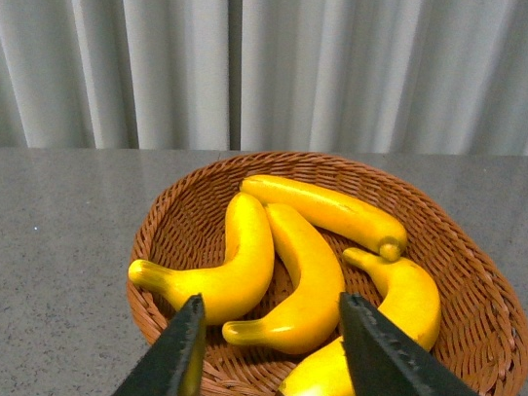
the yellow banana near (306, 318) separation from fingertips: 17 cm.
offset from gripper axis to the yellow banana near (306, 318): Right 4 cm, then down 12 cm.
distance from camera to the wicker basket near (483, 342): 23 cm.
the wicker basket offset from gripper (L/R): Right 15 cm.
